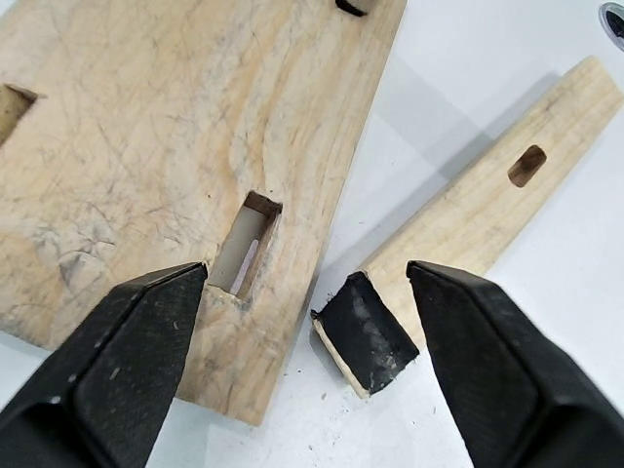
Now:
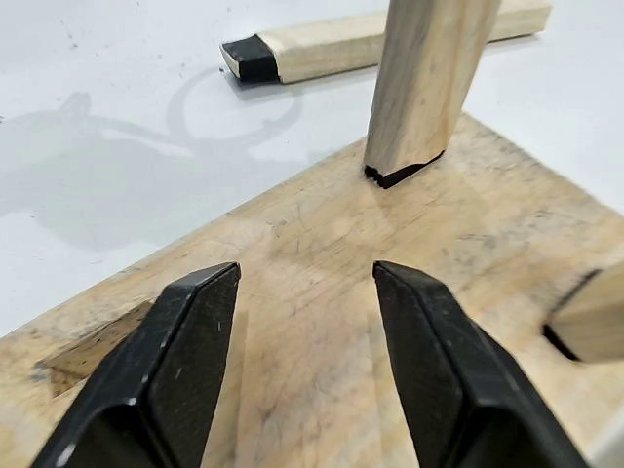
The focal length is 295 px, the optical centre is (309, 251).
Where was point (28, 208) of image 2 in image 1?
out of view
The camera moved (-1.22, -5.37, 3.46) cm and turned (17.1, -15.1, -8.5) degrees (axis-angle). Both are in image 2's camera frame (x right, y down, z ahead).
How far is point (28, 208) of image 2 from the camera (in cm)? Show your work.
In image 1: out of view, so can't triangulate
Estimated depth ≈ 15.7 cm
